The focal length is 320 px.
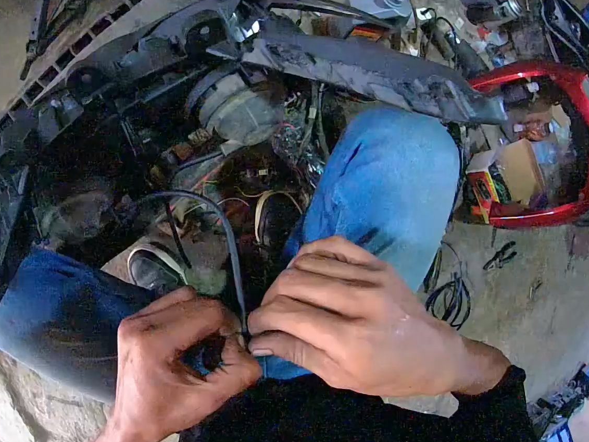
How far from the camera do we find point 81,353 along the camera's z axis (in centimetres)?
25.0

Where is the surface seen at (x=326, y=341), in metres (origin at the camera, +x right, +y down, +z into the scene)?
(0.020, 0.065, 0.168)

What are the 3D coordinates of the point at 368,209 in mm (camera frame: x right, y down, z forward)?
(65, -11, 275)

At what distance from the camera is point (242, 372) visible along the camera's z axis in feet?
0.60

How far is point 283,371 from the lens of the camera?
237 mm

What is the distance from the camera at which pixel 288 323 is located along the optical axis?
18.1cm

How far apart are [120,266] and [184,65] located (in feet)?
1.86

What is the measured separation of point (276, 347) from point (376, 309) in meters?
0.07

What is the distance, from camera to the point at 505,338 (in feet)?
3.04

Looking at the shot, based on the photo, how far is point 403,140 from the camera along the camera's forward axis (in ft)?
0.78

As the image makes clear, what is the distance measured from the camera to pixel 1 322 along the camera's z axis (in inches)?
7.33

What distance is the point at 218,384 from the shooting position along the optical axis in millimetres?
178

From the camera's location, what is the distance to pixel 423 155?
0.24m

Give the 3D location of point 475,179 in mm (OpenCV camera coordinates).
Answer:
(476, -109, 730)

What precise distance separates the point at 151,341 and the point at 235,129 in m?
0.15

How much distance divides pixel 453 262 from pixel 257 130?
0.74 metres
